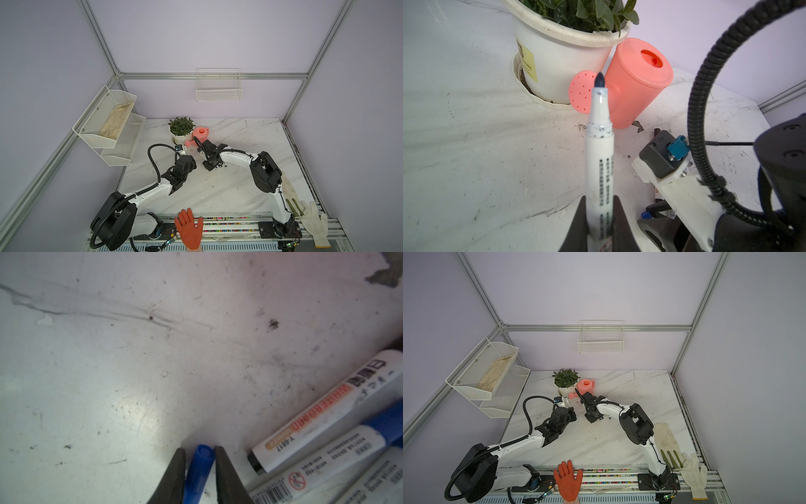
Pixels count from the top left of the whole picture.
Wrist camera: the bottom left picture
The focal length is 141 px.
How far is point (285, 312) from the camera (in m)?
0.09
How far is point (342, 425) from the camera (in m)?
0.10
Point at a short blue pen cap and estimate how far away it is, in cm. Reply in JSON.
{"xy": [199, 467], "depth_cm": 8.7}
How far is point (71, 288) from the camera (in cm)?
8.2
